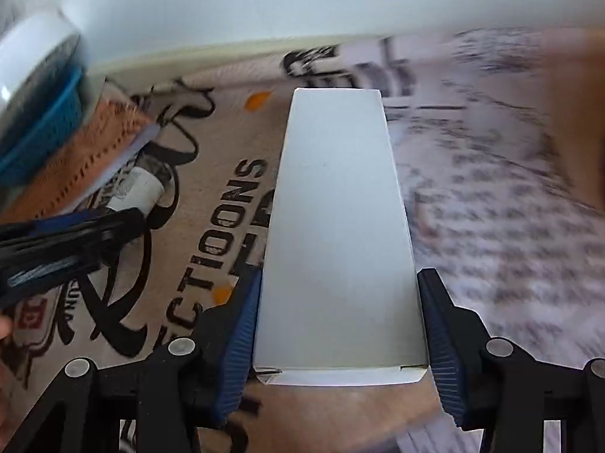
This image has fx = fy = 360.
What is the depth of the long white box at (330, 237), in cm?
13.3
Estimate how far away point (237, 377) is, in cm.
8.1
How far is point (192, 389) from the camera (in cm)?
6.8
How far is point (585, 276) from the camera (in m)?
0.146
